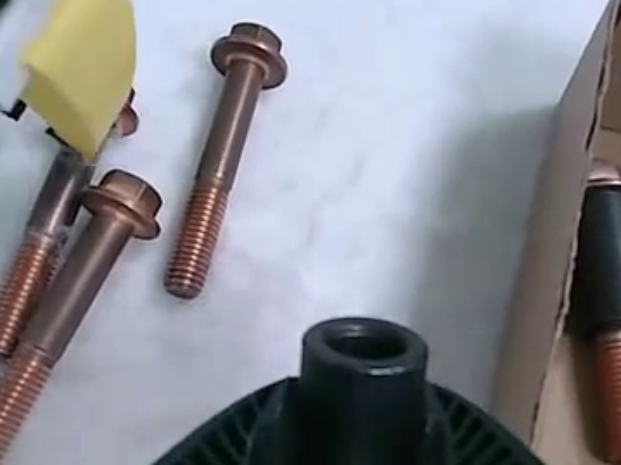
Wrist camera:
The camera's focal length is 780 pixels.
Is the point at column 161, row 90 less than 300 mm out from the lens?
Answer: yes
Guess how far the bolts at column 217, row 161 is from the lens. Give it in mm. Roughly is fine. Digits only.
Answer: 206
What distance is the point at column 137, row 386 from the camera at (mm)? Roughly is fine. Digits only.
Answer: 185
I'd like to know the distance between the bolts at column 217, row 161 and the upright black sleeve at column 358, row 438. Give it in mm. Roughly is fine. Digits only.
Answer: 108
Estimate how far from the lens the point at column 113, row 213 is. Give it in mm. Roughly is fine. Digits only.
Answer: 193
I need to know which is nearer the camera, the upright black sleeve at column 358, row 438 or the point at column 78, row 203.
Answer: upright black sleeve at column 358, row 438
